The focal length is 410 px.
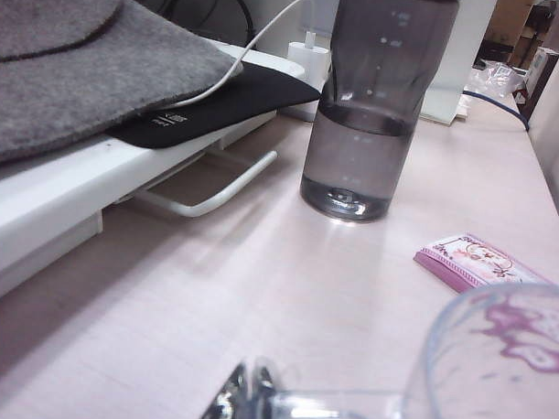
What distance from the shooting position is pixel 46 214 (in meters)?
0.158

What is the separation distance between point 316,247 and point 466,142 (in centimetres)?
33.4

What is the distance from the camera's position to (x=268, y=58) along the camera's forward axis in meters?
0.443

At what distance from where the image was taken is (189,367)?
0.575 feet

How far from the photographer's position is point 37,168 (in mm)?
177

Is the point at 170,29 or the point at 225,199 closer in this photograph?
the point at 225,199

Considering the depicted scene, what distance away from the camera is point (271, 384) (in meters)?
0.173

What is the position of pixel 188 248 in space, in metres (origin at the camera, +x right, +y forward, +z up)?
(-0.053, 0.242, -0.023)

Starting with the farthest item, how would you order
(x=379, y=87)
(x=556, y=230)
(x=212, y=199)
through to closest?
(x=556, y=230) → (x=379, y=87) → (x=212, y=199)

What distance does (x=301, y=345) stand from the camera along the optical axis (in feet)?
0.636

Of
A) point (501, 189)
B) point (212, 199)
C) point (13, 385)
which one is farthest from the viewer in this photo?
point (501, 189)

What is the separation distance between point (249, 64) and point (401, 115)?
0.169 meters

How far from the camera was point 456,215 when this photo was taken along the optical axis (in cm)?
33.2

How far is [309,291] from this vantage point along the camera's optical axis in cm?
22.7

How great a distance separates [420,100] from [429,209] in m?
0.103

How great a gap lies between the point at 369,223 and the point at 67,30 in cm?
25.4

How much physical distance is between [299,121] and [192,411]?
365 millimetres

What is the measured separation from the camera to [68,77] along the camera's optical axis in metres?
0.235

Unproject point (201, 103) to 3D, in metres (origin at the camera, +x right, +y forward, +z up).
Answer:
(-0.051, 0.272, 0.069)

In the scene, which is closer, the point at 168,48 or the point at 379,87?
the point at 379,87

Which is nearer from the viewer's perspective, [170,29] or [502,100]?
[170,29]

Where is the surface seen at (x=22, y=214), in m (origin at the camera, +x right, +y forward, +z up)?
(-0.091, 0.151, -0.002)

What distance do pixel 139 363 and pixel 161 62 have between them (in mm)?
198
